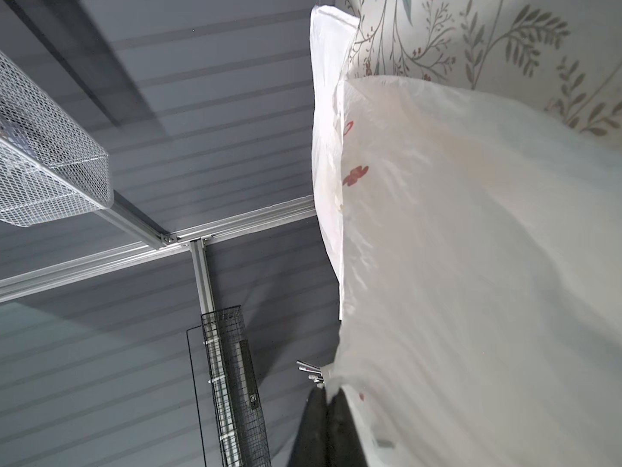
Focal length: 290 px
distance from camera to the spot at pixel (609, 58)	9.3cm
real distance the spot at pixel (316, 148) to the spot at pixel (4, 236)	67.4cm
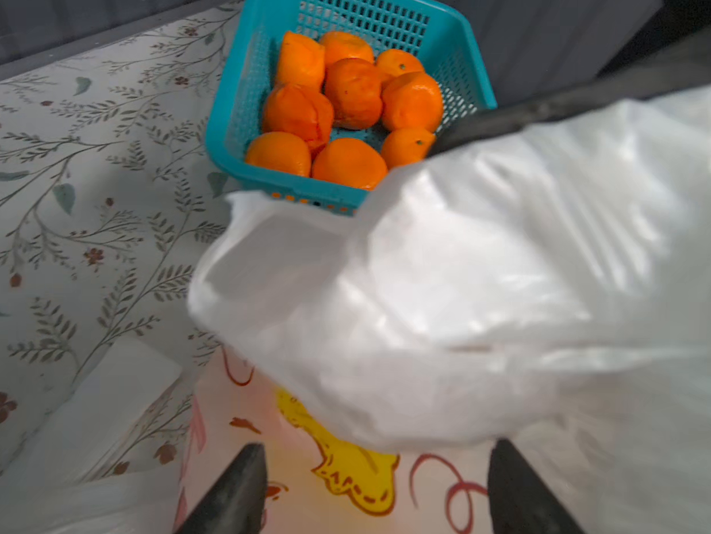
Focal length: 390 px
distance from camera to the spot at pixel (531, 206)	5.5cm
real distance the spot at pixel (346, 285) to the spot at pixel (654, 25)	10.2cm
